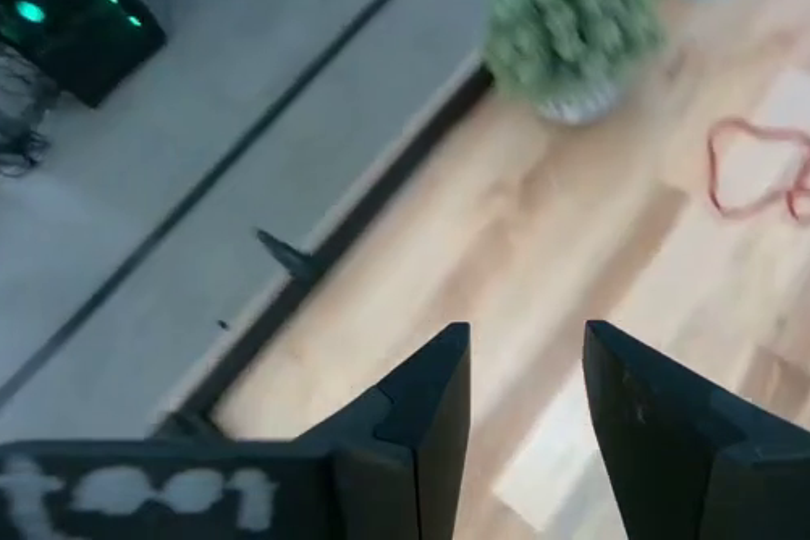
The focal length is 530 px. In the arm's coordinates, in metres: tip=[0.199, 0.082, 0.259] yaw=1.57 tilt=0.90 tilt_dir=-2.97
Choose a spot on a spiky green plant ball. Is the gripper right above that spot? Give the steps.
Spiky green plant ball: pixel (574, 28)
Spot straight below the gripper: (591, 489)
Offset right in the picture ~ 0.024 m (as if seen from straight overhead; perspective puts the point's pixel left of the landing spot)
Offset up in the picture ~ 0.290 m
Picture right, in the arm's axes = (cos(yaw), sin(yaw)) = (cos(1.57), sin(1.57)) = (0.001, 1.000)
Picture up, in the arm's axes = (-sin(yaw), cos(yaw)) = (-1.000, 0.001)
Move = offset right * picture right + offset up * picture up = 0.024 * (0.001, 1.000) + 0.290 * (-1.000, 0.001) = (-0.290, 0.024) m
New position = tip + move = (0.199, 0.082) + (-0.290, 0.024) = (-0.091, 0.106) m
Distance to move = sqrt((-0.290)**2 + 0.024**2) = 0.291 m
Lined up (within 0.02 m)? 0.291 >= 0.02, so no
